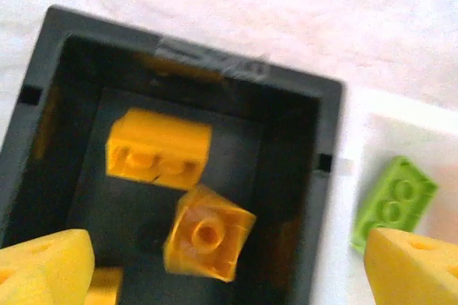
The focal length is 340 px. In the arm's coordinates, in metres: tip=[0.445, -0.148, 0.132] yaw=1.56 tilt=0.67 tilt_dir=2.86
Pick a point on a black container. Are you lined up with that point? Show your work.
Black container: pixel (328, 137)
Where the gripper would land if it went straight down: (197, 222)
Error right in the picture ≈ 0.047 m
Error up in the picture ≈ 0.036 m
Picture right, in the arm's axes = (cos(yaw), sin(yaw)) = (cos(1.56), sin(1.56)) = (0.011, 1.000)
Picture up, in the arm's axes = (-sin(yaw), cos(yaw)) = (-1.000, 0.011)
Move = error right * picture right + error up * picture up = 0.047 * (0.011, 1.000) + 0.036 * (-1.000, 0.011) = (-0.035, 0.047) m
Target = tip + move = (0.445, -0.148) + (-0.035, 0.047) = (0.410, -0.101) m
Length of the move = sqrt((-0.035)^2 + 0.047^2) = 0.059 m
Lined up (within 0.02 m)? 0.059 >= 0.02, so no
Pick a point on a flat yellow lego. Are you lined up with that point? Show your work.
Flat yellow lego: pixel (159, 148)
Where the gripper would land if it went straight down: (197, 222)
Error right in the picture ≈ -0.017 m
Error up in the picture ≈ 0.035 m
Picture right, in the arm's axes = (cos(yaw), sin(yaw)) = (cos(1.56), sin(1.56)) = (0.011, 1.000)
Picture up, in the arm's axes = (-sin(yaw), cos(yaw)) = (-1.000, 0.011)
Move = error right * picture right + error up * picture up = -0.017 * (0.011, 1.000) + 0.035 * (-1.000, 0.011) = (-0.035, -0.017) m
Target = tip + move = (0.445, -0.148) + (-0.035, -0.017) = (0.410, -0.165) m
Length of the move = sqrt((-0.035)^2 + (-0.017)^2) = 0.039 m
Lined up (within 0.02 m)? 0.039 >= 0.02, so no
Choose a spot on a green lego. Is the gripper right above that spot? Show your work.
Green lego: pixel (394, 200)
Where the gripper would land if it went straight down: (197, 222)
Error right in the picture ≈ 0.125 m
Error up in the picture ≈ 0.006 m
Picture right, in the arm's axes = (cos(yaw), sin(yaw)) = (cos(1.56), sin(1.56)) = (0.011, 1.000)
Picture up, in the arm's axes = (-sin(yaw), cos(yaw)) = (-1.000, 0.011)
Move = error right * picture right + error up * picture up = 0.125 * (0.011, 1.000) + 0.006 * (-1.000, 0.011) = (-0.005, 0.125) m
Target = tip + move = (0.445, -0.148) + (-0.005, 0.125) = (0.440, -0.023) m
Length of the move = sqrt((-0.005)^2 + 0.125^2) = 0.125 m
Lined up (within 0.02 m)? 0.125 >= 0.02, so no
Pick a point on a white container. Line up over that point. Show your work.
White container: pixel (438, 137)
Where the gripper would land if it went straight down: (197, 222)
Error right in the picture ≈ 0.112 m
Error up in the picture ≈ 0.038 m
Picture right, in the arm's axes = (cos(yaw), sin(yaw)) = (cos(1.56), sin(1.56)) = (0.011, 1.000)
Picture up, in the arm's axes = (-sin(yaw), cos(yaw)) = (-1.000, 0.011)
Move = error right * picture right + error up * picture up = 0.112 * (0.011, 1.000) + 0.038 * (-1.000, 0.011) = (-0.037, 0.112) m
Target = tip + move = (0.445, -0.148) + (-0.037, 0.112) = (0.408, -0.036) m
Length of the move = sqrt((-0.037)^2 + 0.112^2) = 0.118 m
Lined up before the move (within 0.02 m)? 0.118 >= 0.02, so no
